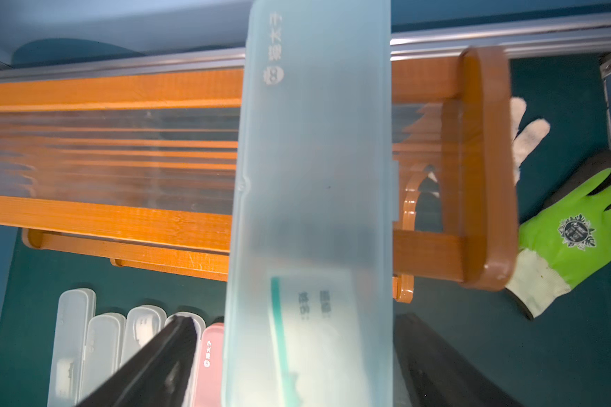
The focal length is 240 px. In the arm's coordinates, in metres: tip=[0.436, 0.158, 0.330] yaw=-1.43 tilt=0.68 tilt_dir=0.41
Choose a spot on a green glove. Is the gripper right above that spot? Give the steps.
Green glove: pixel (566, 245)
Spot straight below the gripper: (331, 273)
Gap right in the picture: about 0.312 m
Gap up in the picture: about 0.043 m
Picture right, in the arm's axes = (cos(yaw), sin(yaw)) = (cos(-1.43), sin(-1.43)) = (0.140, -0.990)
Picture up, in the arm's axes = (-sin(yaw), cos(yaw)) = (0.990, 0.140)
Move = gap right * picture right + gap up * picture up = 0.312 * (0.140, -0.990) + 0.043 * (0.990, 0.140) = (0.086, -0.303) m
Goal = tip + move = (0.436, 0.158) + (0.086, -0.303) = (0.522, -0.145) m
Distance to move = sqrt(0.086^2 + (-0.303)^2) = 0.315 m
Lined up (within 0.02 m)? 0.315 >= 0.02, so no
